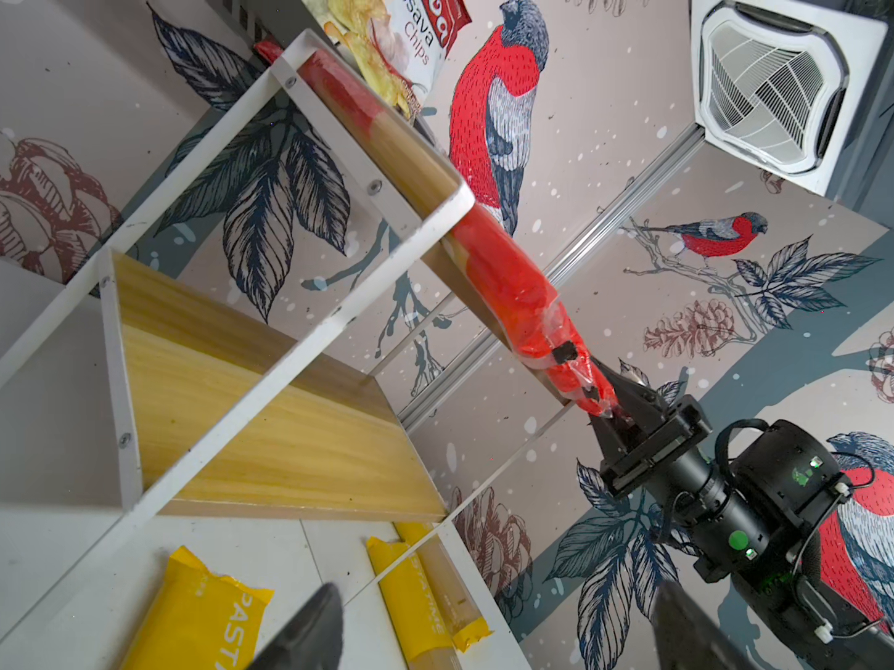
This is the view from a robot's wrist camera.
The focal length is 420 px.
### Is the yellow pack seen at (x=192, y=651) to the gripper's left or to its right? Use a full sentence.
The yellow pack seen at (x=192, y=651) lies to the gripper's left.

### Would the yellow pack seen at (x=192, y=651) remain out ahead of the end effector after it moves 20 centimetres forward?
Nope

